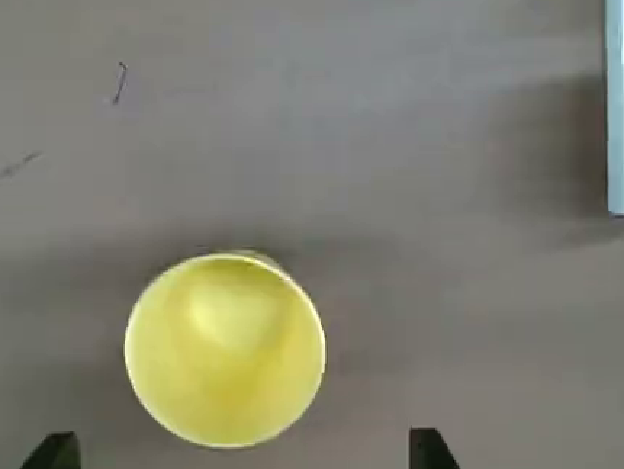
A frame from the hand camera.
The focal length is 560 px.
From the viewpoint of this photo, the yellow IKEA cup at (224,347) is 28.8 cm away.
From the viewpoint of this photo, the surface at (409,222) is 29.1 cm away.
From the viewpoint of this photo, the surface at (305,160) is 28.4 cm away.
From the viewpoint of this photo, the surface at (333,196) is 28.7 cm away.
